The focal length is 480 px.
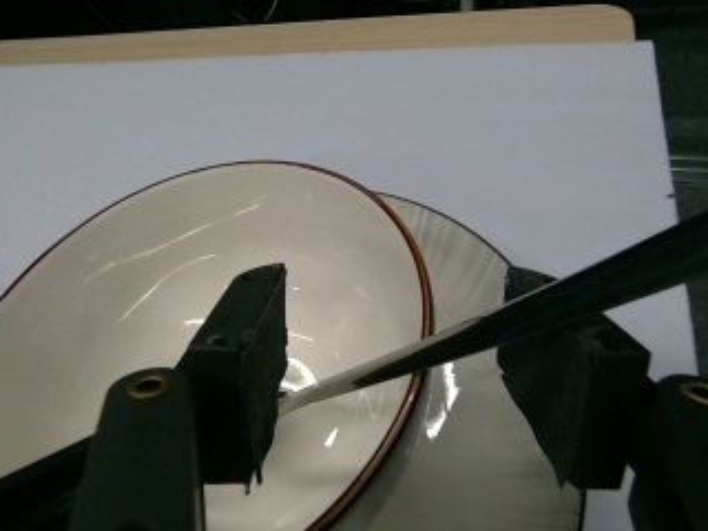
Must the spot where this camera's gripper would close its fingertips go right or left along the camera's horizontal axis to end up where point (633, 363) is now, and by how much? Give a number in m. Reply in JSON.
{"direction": "right", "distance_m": 0.032}

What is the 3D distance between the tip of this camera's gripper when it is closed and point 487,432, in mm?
62

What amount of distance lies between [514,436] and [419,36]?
0.313 meters

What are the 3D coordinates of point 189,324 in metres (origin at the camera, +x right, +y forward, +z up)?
(-0.055, 0.158, -0.019)

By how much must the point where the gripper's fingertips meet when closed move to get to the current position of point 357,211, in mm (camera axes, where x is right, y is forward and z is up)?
(-6, 17, 21)

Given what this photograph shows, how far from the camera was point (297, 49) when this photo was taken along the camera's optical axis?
38.5cm

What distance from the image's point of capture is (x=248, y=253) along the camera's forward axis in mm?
152

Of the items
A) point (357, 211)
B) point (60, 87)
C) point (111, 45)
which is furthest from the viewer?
point (111, 45)

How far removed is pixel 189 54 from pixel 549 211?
1.147ft

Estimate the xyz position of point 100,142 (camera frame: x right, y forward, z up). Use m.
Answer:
(-0.166, 0.310, 0.080)

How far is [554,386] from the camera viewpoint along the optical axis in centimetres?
7.6

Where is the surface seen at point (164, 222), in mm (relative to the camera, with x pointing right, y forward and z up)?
(-58, 147, 13)

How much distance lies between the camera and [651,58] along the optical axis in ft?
0.848

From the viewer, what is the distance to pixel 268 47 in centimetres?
39.7

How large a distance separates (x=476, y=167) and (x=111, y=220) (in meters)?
0.159

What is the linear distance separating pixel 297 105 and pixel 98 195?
0.128 metres

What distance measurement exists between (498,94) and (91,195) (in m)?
0.236

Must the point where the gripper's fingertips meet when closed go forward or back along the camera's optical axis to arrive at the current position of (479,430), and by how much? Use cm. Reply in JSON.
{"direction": "forward", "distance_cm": 3.2}

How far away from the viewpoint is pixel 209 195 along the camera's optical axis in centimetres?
14.6

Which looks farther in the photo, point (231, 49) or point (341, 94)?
point (231, 49)

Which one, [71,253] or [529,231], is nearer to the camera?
[71,253]

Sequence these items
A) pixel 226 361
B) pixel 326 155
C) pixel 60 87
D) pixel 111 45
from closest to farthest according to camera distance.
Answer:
pixel 226 361, pixel 326 155, pixel 60 87, pixel 111 45

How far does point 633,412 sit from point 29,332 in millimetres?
140

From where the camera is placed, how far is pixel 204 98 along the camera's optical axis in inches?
12.55

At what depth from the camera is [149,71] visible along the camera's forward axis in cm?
36.1

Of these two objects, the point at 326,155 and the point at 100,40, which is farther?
the point at 100,40

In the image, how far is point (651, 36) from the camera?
1.465 meters
